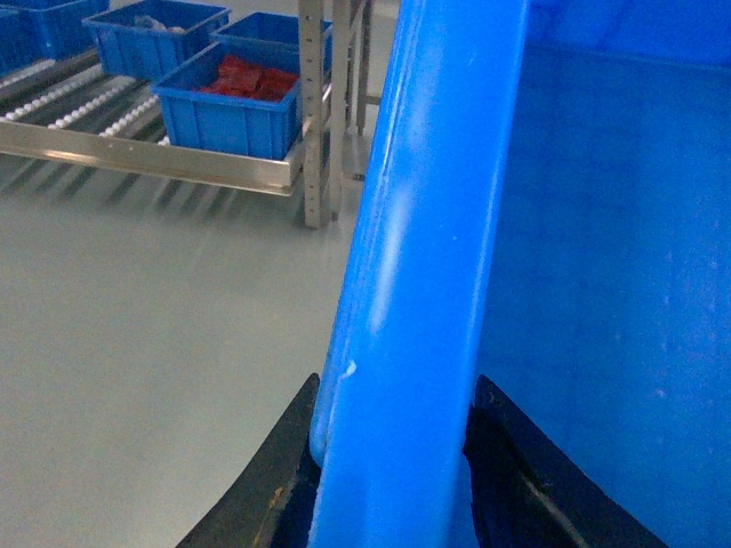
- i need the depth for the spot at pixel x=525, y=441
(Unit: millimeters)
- 71 millimeters
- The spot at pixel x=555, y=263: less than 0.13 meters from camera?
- no
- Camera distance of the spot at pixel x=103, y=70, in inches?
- 62.9 inches
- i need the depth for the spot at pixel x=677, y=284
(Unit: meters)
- 0.219 meters
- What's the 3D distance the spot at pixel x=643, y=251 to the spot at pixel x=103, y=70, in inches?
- 74.8 inches
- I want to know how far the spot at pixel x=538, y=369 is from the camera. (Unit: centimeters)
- 21.0 centimeters
